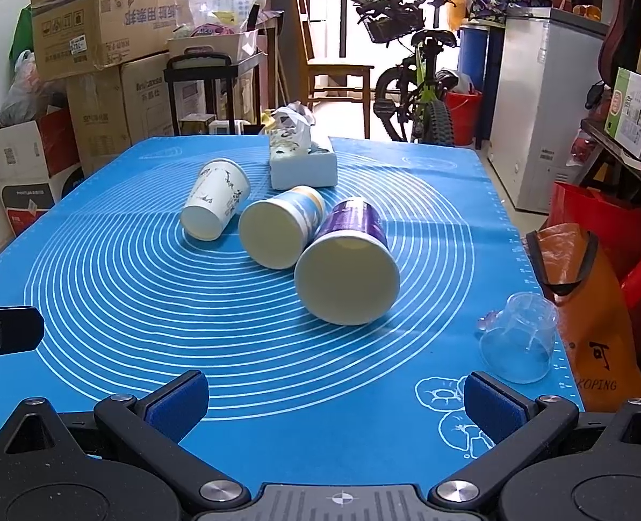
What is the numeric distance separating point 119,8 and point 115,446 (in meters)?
1.056

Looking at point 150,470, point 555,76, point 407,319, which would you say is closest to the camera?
point 150,470

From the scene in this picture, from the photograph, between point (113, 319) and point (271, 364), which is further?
point (113, 319)

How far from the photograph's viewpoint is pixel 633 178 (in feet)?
3.117

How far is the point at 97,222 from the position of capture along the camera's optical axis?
0.494 m

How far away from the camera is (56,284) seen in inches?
14.94

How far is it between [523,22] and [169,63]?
4.582 ft

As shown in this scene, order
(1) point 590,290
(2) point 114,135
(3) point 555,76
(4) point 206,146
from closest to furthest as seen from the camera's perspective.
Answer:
(1) point 590,290, (4) point 206,146, (2) point 114,135, (3) point 555,76

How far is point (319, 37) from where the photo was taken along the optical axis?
2394mm

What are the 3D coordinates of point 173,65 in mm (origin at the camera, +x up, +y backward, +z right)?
(504, -901, -382)

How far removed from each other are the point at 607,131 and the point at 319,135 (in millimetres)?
917

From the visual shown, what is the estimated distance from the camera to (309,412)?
0.850 feet

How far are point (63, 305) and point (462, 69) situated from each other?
2368 mm

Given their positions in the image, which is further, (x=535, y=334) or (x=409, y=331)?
(x=409, y=331)

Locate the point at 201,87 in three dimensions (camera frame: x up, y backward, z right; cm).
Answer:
(58.0, -121.5, -40.2)

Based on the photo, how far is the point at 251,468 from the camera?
22.4 centimetres

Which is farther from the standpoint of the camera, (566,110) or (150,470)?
(566,110)

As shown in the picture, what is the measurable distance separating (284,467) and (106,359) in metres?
0.179

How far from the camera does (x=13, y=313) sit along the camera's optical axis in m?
0.128

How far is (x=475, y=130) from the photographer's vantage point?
2.045 m

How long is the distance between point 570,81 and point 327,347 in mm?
1393

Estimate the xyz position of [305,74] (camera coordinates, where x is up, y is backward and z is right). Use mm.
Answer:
(981, -1966, -89)

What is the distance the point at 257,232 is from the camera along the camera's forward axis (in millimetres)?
385
